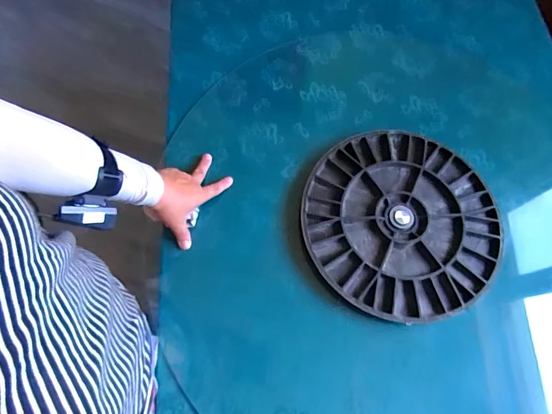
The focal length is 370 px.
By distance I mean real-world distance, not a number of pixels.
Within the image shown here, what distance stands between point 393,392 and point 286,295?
218 millimetres

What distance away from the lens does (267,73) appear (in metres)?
0.77

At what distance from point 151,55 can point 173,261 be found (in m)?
1.39

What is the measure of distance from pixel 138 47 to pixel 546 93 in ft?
5.40

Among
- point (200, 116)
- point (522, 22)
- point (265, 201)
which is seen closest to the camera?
point (265, 201)

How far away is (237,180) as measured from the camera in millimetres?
676

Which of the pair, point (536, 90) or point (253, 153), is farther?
point (536, 90)

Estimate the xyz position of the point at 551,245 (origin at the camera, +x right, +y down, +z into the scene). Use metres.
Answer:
(0.521, 0.074, 0.704)

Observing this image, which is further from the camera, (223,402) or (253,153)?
(253,153)

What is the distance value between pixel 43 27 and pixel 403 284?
82.13 inches

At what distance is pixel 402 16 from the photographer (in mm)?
828

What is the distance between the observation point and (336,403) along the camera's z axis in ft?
1.83

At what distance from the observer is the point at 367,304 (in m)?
0.59

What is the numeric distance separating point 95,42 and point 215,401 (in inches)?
72.24

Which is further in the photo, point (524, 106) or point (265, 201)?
point (524, 106)

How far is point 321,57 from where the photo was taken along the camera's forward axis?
2.601ft

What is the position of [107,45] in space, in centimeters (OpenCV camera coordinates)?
(-81.5, -78.3, 180.2)

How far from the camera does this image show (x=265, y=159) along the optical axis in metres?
0.69

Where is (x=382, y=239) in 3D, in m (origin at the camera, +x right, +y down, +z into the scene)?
(0.181, 0.056, 0.630)

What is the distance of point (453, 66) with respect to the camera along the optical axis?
790mm

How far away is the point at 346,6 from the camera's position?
2.927 feet

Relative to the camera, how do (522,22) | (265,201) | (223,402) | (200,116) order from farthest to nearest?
(522,22)
(200,116)
(265,201)
(223,402)

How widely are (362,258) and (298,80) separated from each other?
0.39 meters
